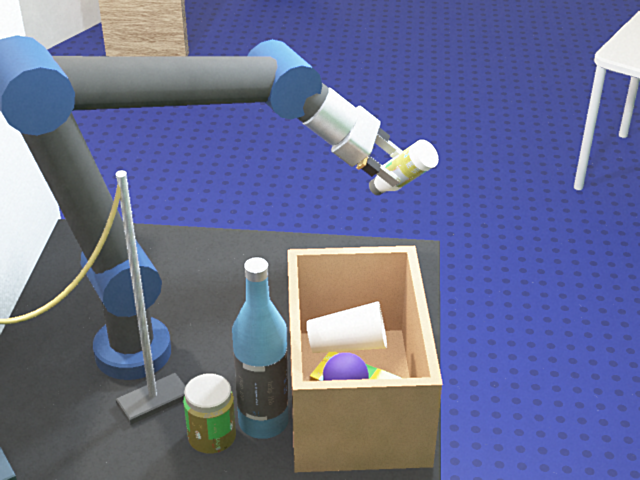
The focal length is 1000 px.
- What is the depth value of the spot at (389, 46) (metres)? Digits only.
= 3.94
- Next, the distance between the spot at (389, 46) and the jar at (209, 413). [metres] Digits only.
= 2.76
- What depth would a depth sensor at the camera report for the bottle at (407, 167) (metres)? Digits only.
= 1.66
- Compute the depth of the spot at (52, 178) in camera coordinates. [metres] Digits only.
= 1.34
- How far off is the cup at (348, 330) from the bottle at (407, 167) (metres)? Digits only.
= 0.33
- For this photo, is the cup at (348, 330) or the spot at (270, 256) closer to the camera?
= cup at (348, 330)
- the depth at the spot at (174, 35) (metres)? Digits only.
= 3.79
- which one is more distant the spot at (204, 379) or the spot at (20, 118)
= spot at (204, 379)
